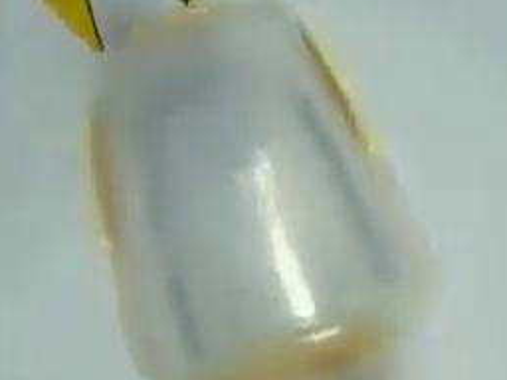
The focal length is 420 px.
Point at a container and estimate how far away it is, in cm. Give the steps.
Pixel: (252, 200)
Endpoints: (106, 237), (392, 173)
Size in the image = √((392 − 106)² + (237 − 173)²) = 293 px
Real size ≈ 17.3 cm
Depth = focal length × real size ÷ size in the image = 420 × 17.3 ÷ 293 = 24.8 cm
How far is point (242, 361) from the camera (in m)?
0.20
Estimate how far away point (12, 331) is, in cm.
22.7
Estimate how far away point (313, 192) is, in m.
0.23
